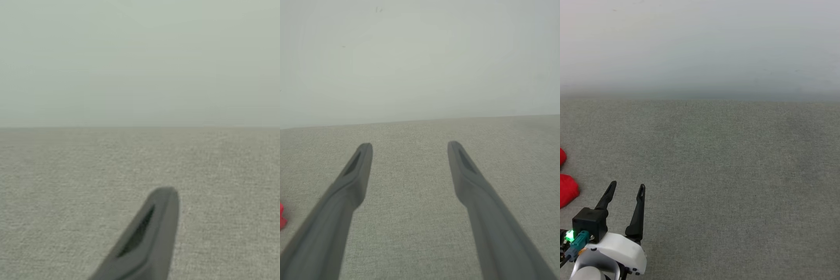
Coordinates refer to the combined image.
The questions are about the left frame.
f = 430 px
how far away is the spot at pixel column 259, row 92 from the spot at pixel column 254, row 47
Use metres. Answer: 0.068 m
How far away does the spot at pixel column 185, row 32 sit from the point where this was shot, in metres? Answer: 0.631 m
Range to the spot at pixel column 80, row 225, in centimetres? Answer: 34.9 cm
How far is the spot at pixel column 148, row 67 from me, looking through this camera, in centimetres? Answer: 67.4 cm
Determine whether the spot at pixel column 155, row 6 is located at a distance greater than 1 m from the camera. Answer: nope
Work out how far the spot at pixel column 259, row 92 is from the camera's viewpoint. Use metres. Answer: 0.635 m
